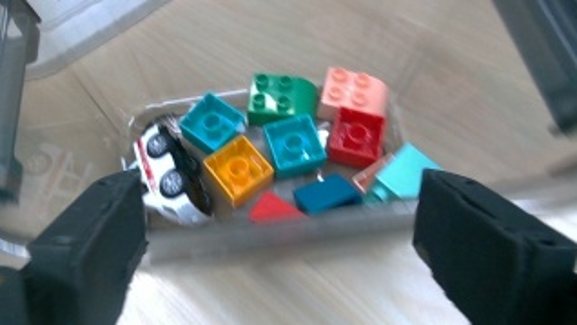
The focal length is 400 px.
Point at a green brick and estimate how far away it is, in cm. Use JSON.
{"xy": [280, 97], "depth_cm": 26.9}
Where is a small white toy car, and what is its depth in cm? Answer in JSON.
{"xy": [166, 175], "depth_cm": 22.3}
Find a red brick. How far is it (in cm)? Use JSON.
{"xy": [356, 137], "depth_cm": 26.0}
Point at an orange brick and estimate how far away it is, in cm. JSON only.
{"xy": [238, 169], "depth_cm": 25.6}
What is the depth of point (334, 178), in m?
0.238
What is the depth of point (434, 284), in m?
0.239
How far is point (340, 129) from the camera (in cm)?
26.1
